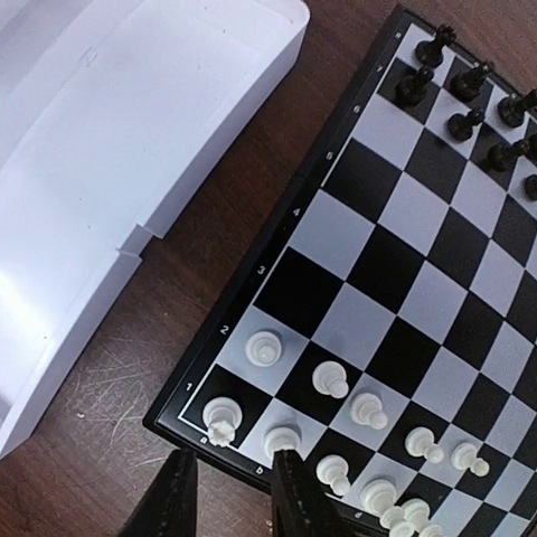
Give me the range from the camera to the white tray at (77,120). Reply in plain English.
It's 189 millimetres away.
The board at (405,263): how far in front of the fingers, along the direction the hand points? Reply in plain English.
95 millimetres along the approach axis.
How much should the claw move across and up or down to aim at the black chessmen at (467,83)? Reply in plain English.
Just 134 millimetres right and 114 millimetres up.
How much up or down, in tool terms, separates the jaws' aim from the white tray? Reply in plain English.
Moving 85 millimetres up aligns it.
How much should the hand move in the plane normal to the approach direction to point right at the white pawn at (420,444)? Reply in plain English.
The in-plane displacement from the gripper axis to the white pawn at (420,444) amounts to 94 millimetres right and 59 millimetres down.
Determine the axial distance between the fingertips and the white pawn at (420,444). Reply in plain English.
48 millimetres from the fingertips.
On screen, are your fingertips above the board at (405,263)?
No.
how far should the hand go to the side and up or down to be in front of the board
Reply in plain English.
Move 84 millimetres right and 19 millimetres up to align with the board.
